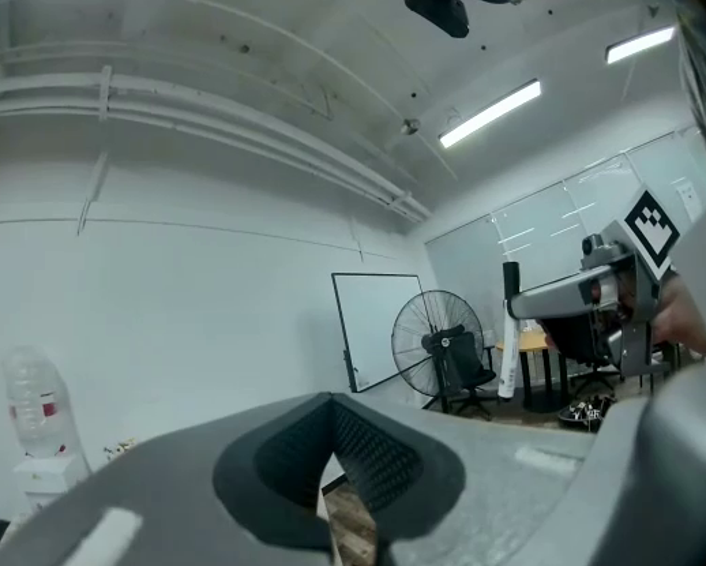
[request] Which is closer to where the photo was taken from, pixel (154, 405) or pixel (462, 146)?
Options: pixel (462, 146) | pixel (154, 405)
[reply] pixel (154, 405)
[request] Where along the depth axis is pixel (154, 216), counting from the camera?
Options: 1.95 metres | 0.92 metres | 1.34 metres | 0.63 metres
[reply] 0.92 metres
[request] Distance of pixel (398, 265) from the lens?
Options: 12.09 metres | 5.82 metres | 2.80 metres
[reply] 2.80 metres
